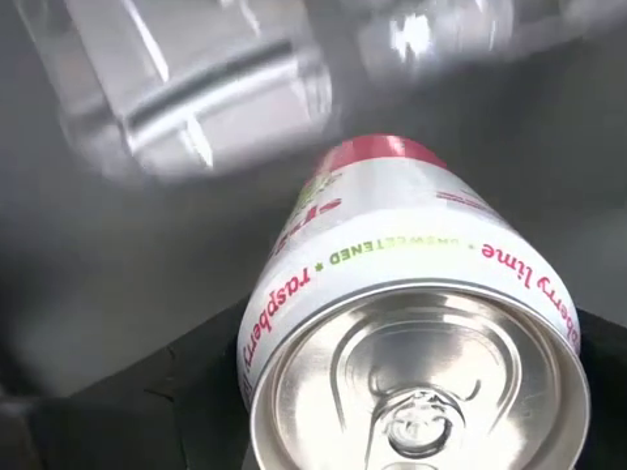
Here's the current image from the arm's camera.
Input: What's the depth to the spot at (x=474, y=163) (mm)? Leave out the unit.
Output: 346
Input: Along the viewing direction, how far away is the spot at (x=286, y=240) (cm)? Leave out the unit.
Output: 8.8
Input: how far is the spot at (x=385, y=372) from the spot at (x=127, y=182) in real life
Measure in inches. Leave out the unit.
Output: 10.4
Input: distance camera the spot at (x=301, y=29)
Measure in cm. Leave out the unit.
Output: 30.6
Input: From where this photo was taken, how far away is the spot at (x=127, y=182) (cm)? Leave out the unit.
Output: 29.3
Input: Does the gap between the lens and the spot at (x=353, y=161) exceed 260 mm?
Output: no
